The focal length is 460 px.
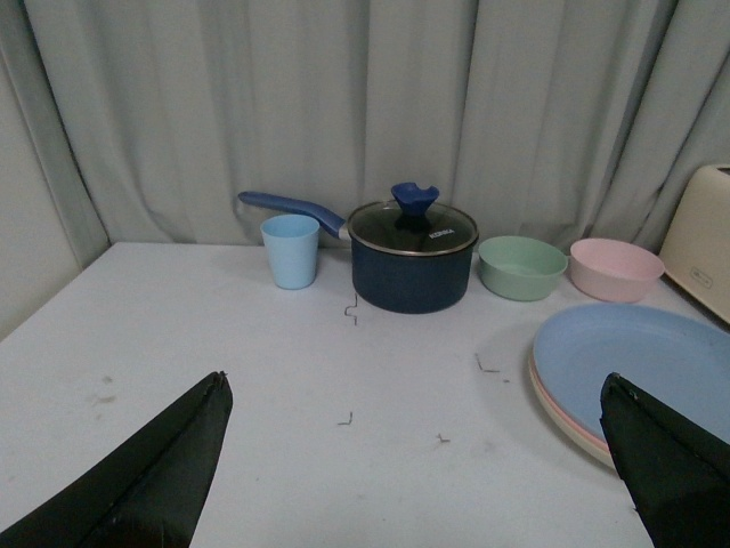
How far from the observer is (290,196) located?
2.163 ft

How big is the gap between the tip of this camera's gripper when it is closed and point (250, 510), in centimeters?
30.7

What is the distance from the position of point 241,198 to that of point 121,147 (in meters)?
0.173

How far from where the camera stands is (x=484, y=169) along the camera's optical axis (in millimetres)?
626

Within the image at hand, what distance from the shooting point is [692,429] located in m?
0.080

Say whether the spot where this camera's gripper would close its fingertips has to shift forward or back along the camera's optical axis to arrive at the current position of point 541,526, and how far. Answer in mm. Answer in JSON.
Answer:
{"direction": "forward", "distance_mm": 238}

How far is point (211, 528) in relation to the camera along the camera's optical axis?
0.336 metres

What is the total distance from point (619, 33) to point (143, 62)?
1.916 feet

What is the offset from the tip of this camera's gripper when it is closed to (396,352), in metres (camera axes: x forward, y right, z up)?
(0.409, 0.026, -0.059)

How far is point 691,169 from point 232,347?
64.8 centimetres

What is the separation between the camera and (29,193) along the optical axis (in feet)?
1.837

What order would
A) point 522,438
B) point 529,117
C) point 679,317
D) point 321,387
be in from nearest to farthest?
point 522,438 → point 321,387 → point 679,317 → point 529,117

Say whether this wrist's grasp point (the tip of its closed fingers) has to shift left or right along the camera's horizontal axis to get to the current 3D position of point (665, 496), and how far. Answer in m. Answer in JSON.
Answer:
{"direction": "right", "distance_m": 0.045}

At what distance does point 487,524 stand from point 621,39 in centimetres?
55.4

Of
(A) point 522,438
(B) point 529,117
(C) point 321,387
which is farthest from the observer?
(B) point 529,117

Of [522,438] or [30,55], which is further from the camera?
[30,55]

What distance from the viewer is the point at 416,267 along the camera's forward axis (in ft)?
1.749

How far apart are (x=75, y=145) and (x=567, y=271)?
724 mm

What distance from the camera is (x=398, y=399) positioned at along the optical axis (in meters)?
0.449

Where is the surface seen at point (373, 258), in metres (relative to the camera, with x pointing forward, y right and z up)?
(0.549, 0.010, 0.027)

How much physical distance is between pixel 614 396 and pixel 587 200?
0.632m

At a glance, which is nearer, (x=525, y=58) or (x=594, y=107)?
(x=525, y=58)

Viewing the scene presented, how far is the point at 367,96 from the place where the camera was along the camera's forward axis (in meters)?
0.577

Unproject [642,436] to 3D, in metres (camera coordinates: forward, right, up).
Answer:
(0.086, 0.053, -0.030)

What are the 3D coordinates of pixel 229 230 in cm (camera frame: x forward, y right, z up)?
(70.5, -20.9, 7.8)

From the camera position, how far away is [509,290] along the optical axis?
601 millimetres

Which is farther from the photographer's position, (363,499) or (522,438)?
(522,438)
